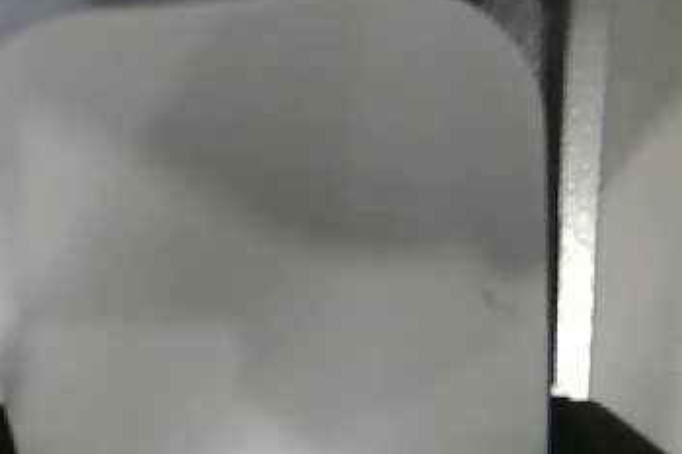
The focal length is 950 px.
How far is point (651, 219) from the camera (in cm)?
13.9
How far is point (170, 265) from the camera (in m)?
0.10
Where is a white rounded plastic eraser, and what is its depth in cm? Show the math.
Location: (269, 400)
Opposite edges: (2, 382), (544, 373)
Apparent span = √((544 - 2)² + (382 - 373)²) = 542 px
Real span ≈ 6.1 cm
Depth = focal length × real span / apparent span = 950 × 6.1 / 542 = 10.7 cm
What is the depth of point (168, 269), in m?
0.10
